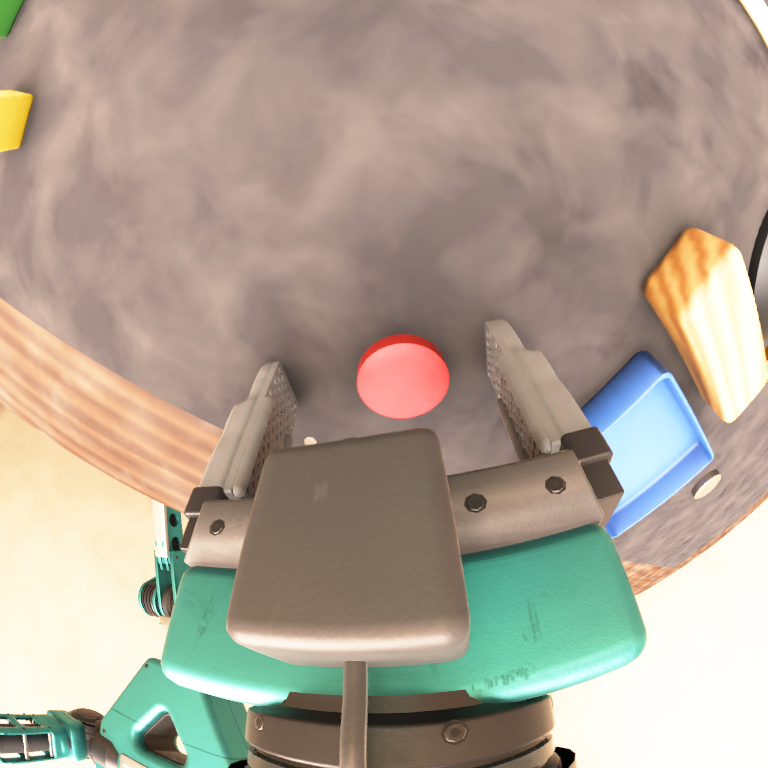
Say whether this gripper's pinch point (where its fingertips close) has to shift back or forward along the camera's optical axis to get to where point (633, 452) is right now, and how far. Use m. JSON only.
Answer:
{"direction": "forward", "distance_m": 0.045}

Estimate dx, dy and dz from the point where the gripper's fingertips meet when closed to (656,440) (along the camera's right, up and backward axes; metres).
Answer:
(0.204, -0.051, -0.039)

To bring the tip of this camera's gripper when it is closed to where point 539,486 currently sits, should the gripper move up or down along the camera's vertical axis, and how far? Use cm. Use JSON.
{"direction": "down", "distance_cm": 3.0}

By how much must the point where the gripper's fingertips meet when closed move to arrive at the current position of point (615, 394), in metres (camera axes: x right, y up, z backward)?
(0.125, -0.014, 0.002)

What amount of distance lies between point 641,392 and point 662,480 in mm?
161

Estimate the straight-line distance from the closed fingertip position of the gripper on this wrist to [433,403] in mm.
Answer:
29

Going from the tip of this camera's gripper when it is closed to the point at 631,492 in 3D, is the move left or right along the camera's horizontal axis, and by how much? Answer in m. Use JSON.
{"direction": "right", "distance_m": 0.219}

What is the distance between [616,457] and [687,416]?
0.207 ft

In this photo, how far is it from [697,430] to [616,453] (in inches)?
2.67

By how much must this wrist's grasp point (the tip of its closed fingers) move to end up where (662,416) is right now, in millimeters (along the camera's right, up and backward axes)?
(194, -31, -24)

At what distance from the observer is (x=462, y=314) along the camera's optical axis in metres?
0.143

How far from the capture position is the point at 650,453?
206mm

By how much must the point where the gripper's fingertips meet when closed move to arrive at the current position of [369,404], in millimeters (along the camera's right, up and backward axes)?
(-7, -18, -2)

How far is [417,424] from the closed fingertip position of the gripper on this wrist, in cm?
4.1

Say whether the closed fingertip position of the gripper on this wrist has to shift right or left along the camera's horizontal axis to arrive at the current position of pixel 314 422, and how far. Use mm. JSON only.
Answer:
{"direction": "left", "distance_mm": 38}

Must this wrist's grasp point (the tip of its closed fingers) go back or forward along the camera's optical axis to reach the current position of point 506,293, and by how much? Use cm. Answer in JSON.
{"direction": "back", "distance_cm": 2.1}

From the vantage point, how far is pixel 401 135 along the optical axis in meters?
0.099

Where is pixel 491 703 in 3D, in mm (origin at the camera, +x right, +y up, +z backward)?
(17, -50, -35)

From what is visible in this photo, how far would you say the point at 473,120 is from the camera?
0.312 ft

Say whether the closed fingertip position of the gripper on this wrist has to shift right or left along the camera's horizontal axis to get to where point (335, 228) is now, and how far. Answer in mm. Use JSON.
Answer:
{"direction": "left", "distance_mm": 19}
